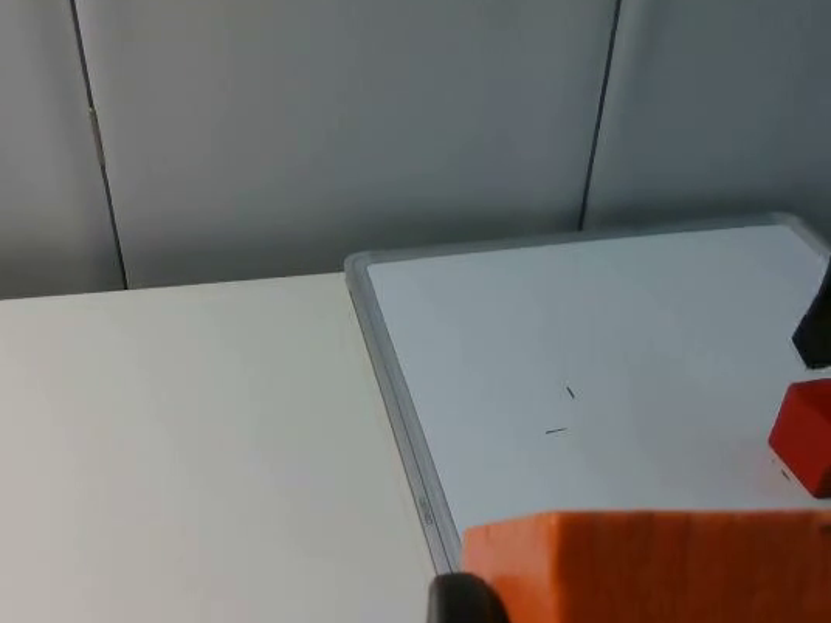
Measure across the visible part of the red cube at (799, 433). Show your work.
Physical size: about 5.9 cm
Edges: (799, 383), (799, 481)
Apparent size = 481 - 383 = 98 px
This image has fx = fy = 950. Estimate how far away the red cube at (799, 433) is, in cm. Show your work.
Depth = focal length * physical size / apparent size = 950 * 5.9 / 98 = 57.2 cm
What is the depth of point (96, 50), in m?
0.71
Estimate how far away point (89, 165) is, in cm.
77.3
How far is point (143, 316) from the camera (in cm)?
75.2
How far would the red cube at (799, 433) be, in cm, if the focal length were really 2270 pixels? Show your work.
Depth = focal length * physical size / apparent size = 2270 * 5.9 / 98 = 136.7 cm
